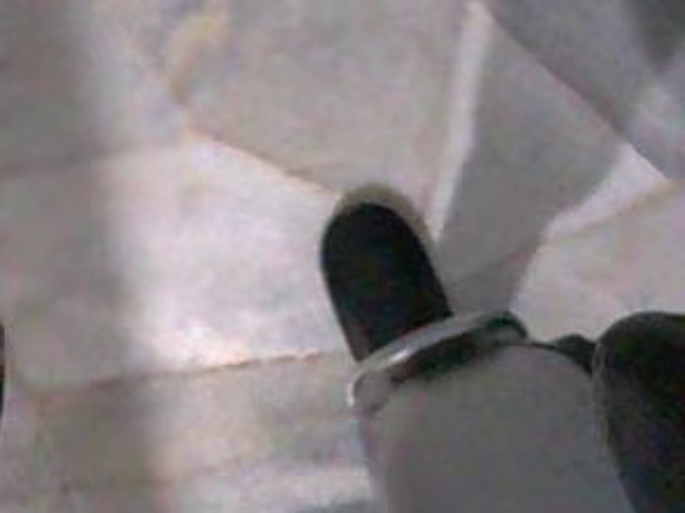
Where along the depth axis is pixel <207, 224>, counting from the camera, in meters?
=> 0.610 m.
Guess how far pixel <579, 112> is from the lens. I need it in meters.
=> 0.606 m.
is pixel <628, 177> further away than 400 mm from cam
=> Yes.
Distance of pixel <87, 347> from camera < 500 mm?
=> No.
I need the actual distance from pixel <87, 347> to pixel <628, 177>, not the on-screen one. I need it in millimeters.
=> 365 mm.
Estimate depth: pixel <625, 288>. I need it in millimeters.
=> 613 mm.
